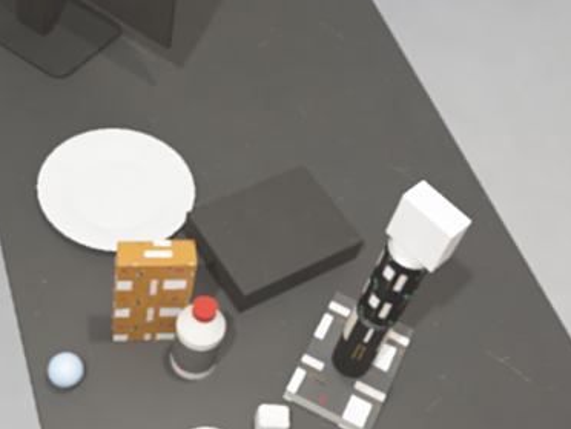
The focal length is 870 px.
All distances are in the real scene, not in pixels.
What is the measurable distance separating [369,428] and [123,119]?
615 mm

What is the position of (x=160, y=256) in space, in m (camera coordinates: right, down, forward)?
(-0.146, 0.049, 1.008)

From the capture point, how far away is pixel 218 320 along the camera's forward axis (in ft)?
3.453

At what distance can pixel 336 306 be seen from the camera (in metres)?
1.197

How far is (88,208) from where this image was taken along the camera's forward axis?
1.243 meters

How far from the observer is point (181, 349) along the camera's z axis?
3.508 feet

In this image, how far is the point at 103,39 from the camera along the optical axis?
144.7cm

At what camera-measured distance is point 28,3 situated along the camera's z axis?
4.561ft

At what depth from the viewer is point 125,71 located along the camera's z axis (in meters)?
1.426

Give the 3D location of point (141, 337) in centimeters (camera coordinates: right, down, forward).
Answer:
(-18.9, 16.2, 113.0)

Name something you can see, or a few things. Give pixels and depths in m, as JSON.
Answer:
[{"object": "can", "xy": [358, 345], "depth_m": 1.066}, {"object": "box", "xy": [152, 288], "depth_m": 1.037}, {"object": "plate", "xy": [115, 188], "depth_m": 1.274}]

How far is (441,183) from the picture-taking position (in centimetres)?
140.9
